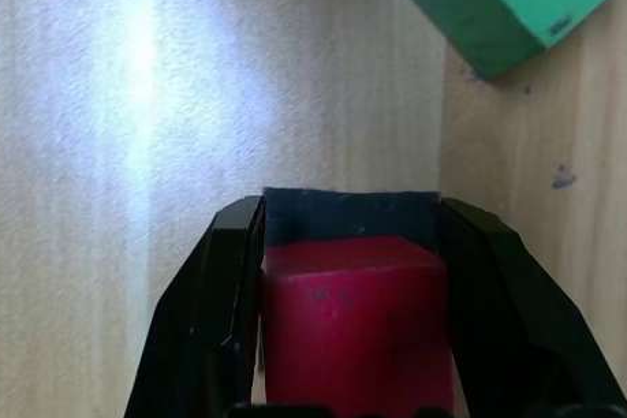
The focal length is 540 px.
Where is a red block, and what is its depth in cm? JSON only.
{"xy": [354, 309], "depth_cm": 10.9}
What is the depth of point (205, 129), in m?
0.147
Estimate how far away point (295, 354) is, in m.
0.108
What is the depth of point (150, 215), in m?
0.149
